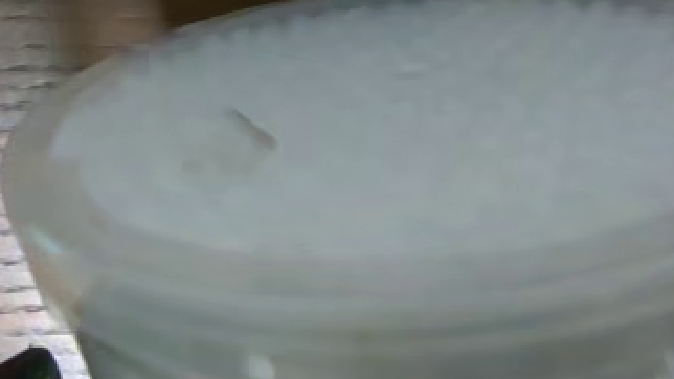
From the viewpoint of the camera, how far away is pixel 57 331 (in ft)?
0.428

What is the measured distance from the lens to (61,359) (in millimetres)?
134

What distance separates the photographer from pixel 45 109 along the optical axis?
0.111 metres

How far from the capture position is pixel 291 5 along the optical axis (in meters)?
0.107

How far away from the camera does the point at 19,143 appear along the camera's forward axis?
0.372ft

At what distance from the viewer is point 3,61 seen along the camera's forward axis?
10.8 centimetres

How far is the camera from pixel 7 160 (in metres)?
0.114

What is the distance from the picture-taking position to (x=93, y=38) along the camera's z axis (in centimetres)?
10.7
